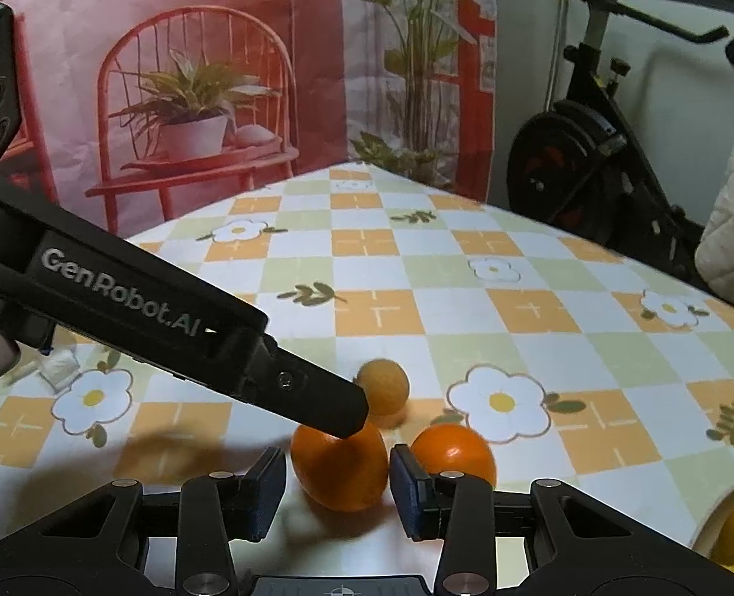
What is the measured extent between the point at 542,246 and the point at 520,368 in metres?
0.19

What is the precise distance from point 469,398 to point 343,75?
84.7 cm

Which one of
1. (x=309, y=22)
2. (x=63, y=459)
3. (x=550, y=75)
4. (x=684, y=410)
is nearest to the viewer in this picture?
(x=63, y=459)

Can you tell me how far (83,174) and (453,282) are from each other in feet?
2.71

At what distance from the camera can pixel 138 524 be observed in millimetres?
68

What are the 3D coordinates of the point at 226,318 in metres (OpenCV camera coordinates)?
(-0.029, 0.004, 0.087)

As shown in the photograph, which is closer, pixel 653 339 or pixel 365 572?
pixel 365 572

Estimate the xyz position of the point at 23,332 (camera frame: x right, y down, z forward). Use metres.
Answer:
(-0.098, 0.007, 0.099)

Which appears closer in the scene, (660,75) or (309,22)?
(309,22)

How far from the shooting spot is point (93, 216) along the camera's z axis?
0.82 meters

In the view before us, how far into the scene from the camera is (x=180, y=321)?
0.08 metres

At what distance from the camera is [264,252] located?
0.37m

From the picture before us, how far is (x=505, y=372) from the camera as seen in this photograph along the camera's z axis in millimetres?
242

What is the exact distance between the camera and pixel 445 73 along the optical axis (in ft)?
3.08

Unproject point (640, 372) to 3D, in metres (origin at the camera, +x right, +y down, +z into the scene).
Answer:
(0.175, 0.041, 0.240)

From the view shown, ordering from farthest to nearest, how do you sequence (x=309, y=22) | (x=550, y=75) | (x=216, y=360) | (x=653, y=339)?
(x=550, y=75) > (x=309, y=22) > (x=653, y=339) > (x=216, y=360)

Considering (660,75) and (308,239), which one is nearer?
(308,239)

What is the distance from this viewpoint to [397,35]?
85.9 centimetres

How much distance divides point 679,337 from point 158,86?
3.016 feet

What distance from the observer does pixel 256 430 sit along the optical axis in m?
0.20

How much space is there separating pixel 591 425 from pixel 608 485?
3.9 cm

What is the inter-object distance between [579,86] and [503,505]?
1243 mm

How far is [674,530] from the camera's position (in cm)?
14.6
